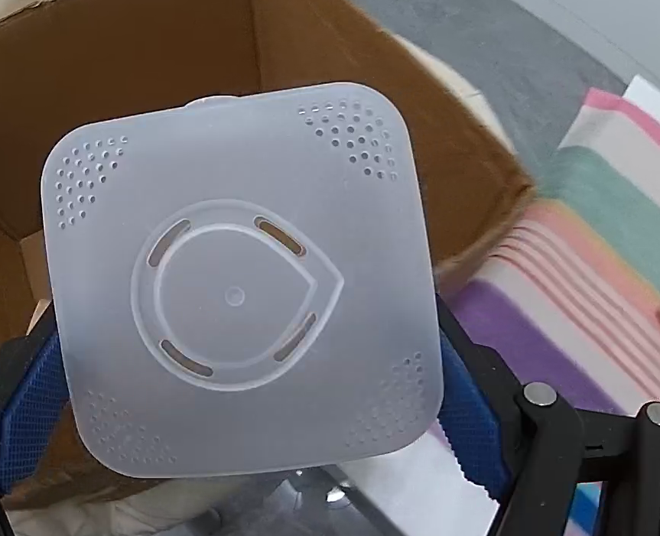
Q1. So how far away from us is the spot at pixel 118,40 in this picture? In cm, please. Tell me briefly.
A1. Around 28.8 cm.

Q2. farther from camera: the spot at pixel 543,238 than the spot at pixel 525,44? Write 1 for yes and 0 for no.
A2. 0

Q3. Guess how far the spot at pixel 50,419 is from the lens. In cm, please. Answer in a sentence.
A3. The camera is 8.3 cm from the spot at pixel 50,419.

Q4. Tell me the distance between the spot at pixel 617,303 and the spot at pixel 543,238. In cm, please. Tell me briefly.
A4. 8.9 cm

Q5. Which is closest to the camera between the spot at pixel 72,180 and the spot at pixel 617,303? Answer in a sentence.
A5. That's the spot at pixel 72,180.

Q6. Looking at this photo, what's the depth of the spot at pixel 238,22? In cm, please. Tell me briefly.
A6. Approximately 33.8 cm.

